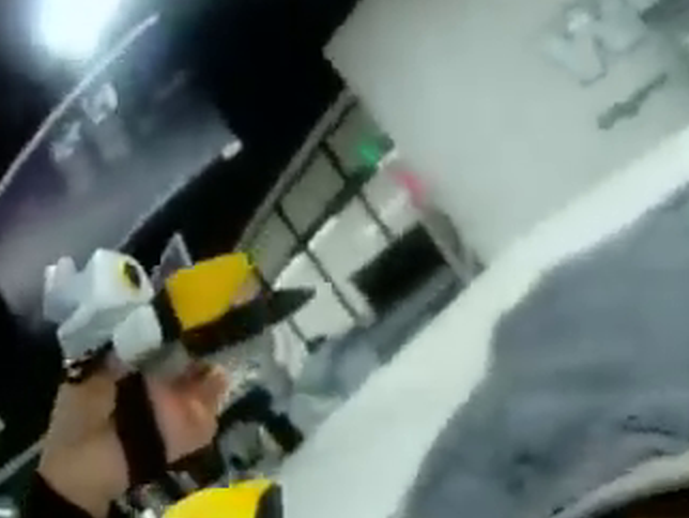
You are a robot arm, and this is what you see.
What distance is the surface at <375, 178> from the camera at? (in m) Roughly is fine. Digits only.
4.15
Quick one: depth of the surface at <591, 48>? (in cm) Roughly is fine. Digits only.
218
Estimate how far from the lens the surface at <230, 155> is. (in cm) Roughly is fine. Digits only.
71
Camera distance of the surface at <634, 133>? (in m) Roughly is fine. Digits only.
2.20
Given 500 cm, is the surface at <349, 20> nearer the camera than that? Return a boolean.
True
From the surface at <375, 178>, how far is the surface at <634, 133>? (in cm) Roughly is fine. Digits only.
240
